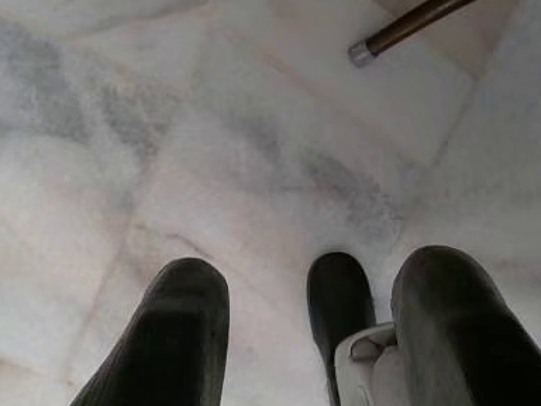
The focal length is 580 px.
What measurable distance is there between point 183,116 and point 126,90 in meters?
0.073

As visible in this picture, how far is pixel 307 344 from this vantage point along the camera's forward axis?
2.122 ft

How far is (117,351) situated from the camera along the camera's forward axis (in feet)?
0.235

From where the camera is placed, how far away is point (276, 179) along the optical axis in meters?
0.661

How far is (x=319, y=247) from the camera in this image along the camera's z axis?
0.654 m

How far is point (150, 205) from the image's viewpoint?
66.6 cm

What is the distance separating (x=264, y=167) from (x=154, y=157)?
12.6cm

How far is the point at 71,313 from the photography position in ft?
2.175

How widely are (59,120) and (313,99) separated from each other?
293 mm

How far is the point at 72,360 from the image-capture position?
660 mm

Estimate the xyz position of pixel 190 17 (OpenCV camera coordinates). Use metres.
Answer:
(-0.091, -0.210, 0.679)

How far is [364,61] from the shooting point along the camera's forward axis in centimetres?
65.6

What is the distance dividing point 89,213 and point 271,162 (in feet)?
0.713

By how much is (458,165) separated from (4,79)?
1.740ft

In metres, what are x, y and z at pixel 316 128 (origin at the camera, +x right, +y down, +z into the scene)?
(0.051, -0.082, 0.663)

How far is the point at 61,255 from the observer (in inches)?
26.29

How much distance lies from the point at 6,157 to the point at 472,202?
0.537 m

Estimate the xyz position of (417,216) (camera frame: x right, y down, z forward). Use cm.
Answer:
(16.5, 1.6, 65.1)
